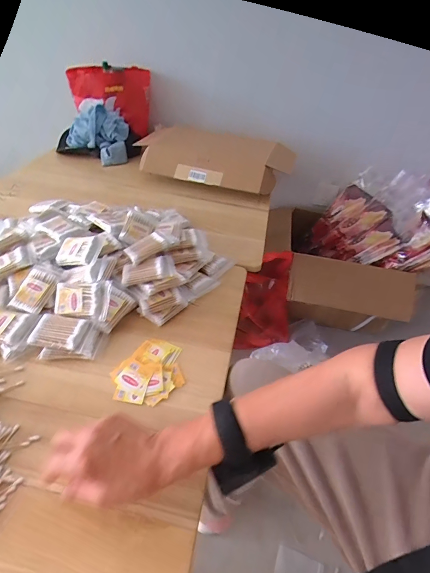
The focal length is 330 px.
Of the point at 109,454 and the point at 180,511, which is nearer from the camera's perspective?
the point at 109,454

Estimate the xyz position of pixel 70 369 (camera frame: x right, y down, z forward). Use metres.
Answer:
(-0.217, 0.125, 0.500)

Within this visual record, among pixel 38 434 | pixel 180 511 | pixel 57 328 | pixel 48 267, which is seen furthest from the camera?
pixel 48 267

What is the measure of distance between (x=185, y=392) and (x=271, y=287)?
0.754m

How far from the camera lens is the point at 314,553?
0.766 meters

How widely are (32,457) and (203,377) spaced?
0.239m

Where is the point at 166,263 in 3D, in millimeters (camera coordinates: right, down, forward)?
(-89, -41, 603)

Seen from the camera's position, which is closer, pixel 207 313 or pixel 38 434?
pixel 38 434

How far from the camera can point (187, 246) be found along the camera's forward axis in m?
0.666

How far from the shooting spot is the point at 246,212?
0.887m

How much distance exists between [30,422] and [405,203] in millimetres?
1232

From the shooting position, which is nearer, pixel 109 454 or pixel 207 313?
pixel 109 454

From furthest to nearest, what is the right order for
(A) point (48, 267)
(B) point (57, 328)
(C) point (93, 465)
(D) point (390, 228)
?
(D) point (390, 228) > (A) point (48, 267) > (B) point (57, 328) > (C) point (93, 465)

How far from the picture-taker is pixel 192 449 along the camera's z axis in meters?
0.329

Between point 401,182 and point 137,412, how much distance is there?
117.8cm

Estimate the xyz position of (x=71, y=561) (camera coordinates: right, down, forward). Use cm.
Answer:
(-14.5, 27.7, 33.6)

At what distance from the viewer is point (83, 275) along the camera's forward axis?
1.834 feet

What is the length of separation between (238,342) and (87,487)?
2.891 feet

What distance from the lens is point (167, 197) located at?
3.113 ft

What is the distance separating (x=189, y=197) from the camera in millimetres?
928

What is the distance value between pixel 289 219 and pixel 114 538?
3.759 ft

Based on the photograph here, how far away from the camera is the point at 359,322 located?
118.7cm

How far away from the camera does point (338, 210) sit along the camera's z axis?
1294mm
